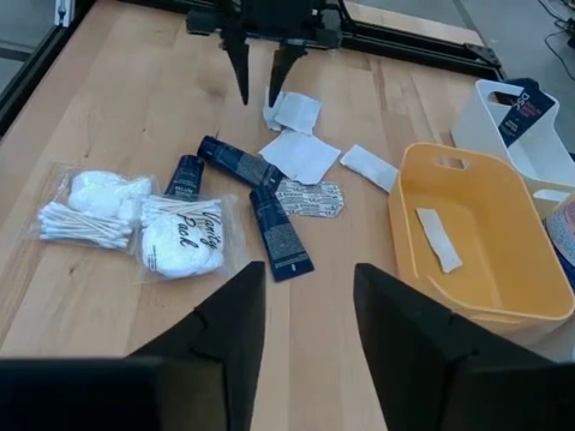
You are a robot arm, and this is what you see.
[INFO] the yellow tray at pixel (508, 289) depth (from camera): 42 centimeters.
[INFO] the yellow tray at pixel (508, 289) left-right offset: Right 24 centimeters.
